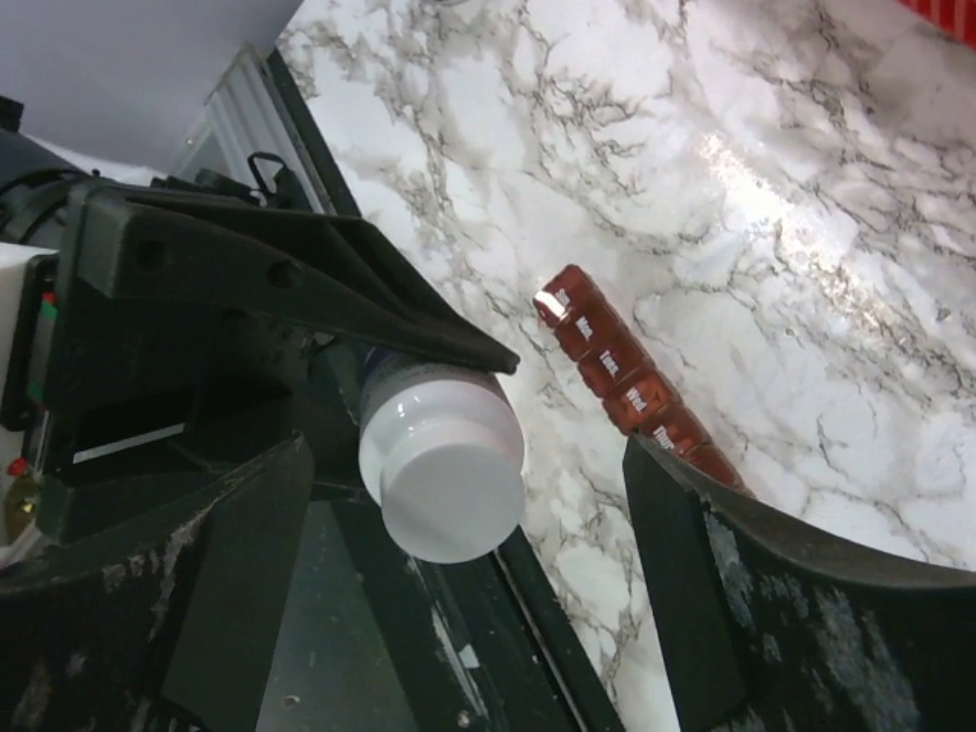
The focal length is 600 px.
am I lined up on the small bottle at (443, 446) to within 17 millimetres Yep
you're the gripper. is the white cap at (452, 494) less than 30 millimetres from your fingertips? Yep
